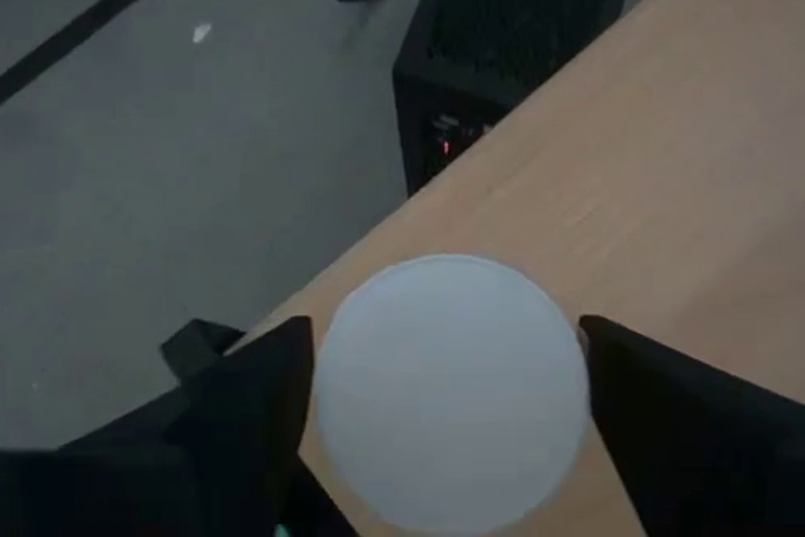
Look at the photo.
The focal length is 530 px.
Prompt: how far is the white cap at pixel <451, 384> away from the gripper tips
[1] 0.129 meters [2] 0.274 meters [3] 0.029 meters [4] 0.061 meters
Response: 3

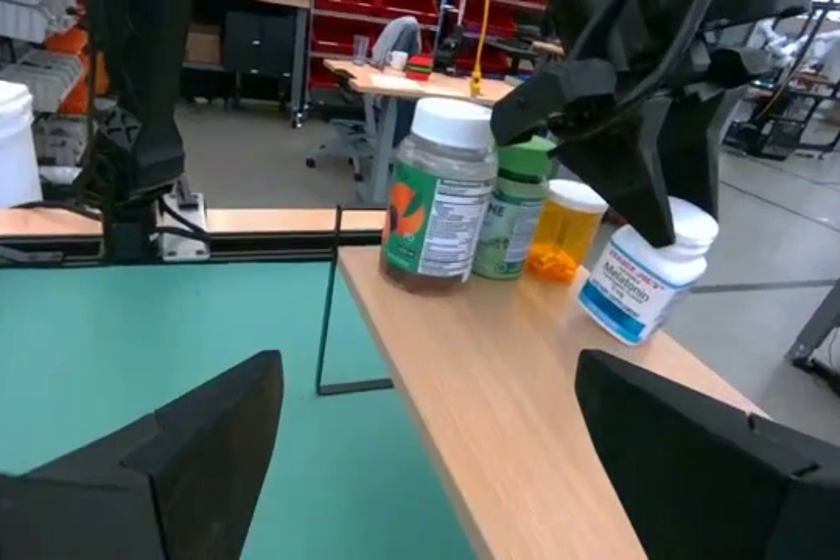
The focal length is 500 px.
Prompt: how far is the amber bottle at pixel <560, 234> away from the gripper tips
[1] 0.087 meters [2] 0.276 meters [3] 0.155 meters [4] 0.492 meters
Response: 2

